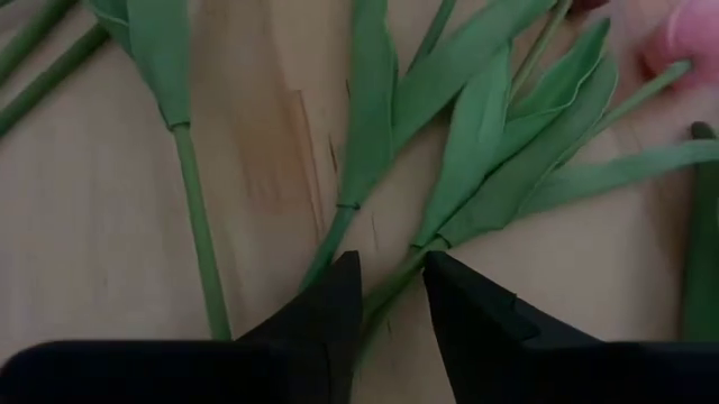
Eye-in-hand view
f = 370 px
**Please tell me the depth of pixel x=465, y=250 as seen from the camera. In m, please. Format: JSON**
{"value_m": 0.118}

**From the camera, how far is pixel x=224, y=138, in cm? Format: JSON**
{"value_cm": 11.8}

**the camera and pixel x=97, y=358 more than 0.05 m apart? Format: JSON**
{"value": false}

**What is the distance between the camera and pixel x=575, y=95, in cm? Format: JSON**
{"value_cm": 12.6}

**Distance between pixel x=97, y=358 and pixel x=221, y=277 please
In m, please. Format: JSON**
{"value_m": 0.077}

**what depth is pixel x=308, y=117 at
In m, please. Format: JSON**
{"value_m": 0.122}

